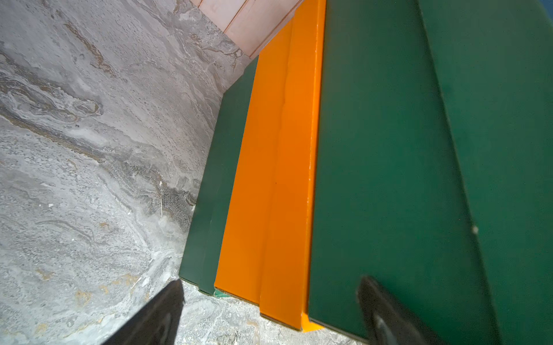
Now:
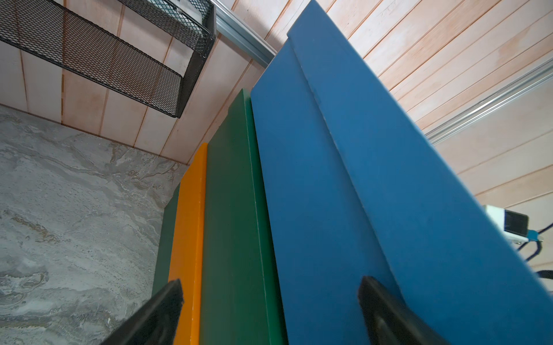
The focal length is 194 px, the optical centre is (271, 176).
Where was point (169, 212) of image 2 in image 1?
[234, 93]
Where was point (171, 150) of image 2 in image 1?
[237, 31]
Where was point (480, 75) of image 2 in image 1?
out of view
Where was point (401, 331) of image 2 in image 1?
on the gripper
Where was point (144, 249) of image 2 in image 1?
[199, 127]
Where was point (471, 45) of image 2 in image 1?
out of view
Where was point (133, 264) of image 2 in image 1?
[188, 138]
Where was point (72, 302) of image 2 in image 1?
[125, 148]
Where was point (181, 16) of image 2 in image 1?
out of view
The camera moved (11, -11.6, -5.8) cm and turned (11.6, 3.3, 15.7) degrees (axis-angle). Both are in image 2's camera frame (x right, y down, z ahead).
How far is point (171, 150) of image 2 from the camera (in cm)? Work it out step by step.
In image 1: (237, 31)
Lens distortion: small, but non-square pixels can throw off triangulation
Estimated depth ~ 54.4 cm
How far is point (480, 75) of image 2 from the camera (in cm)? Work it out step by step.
In image 1: out of view, so can't triangulate
Estimated depth ~ 52.0 cm
